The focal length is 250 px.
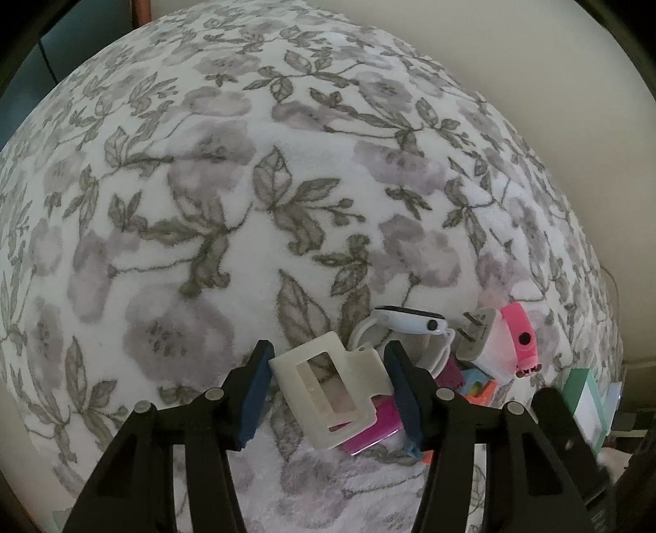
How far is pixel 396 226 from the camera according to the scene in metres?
0.161

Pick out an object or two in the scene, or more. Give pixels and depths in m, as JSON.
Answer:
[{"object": "white plug", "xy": [485, 340], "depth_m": 0.132}, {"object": "white smartwatch", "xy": [410, 322], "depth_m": 0.117}, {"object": "cream rectangular clip", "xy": [328, 389], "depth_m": 0.131}, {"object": "pink wristband", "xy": [521, 332], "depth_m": 0.116}, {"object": "flowered blanket", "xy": [245, 204], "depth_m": 0.142}]

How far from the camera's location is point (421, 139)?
0.188 m

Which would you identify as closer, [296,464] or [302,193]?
[296,464]

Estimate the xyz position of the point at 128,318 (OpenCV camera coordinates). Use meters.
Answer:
(-0.117, 0.022, 0.114)

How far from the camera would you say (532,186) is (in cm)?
22.1

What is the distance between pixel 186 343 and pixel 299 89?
8.55 inches

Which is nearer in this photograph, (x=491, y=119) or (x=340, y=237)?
(x=340, y=237)

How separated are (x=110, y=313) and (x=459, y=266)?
238 millimetres

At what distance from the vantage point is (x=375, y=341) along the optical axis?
0.143 meters

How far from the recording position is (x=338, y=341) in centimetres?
11.0

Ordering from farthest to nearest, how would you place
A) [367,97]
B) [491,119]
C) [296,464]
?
[491,119], [367,97], [296,464]

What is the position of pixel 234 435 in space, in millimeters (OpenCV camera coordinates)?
(-27, 45, 60)

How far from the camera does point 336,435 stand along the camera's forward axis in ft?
0.330

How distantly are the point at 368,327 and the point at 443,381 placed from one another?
0.055 metres

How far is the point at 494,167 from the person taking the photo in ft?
0.662

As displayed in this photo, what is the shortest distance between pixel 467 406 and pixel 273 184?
6.03 inches

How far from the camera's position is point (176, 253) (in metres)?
0.128
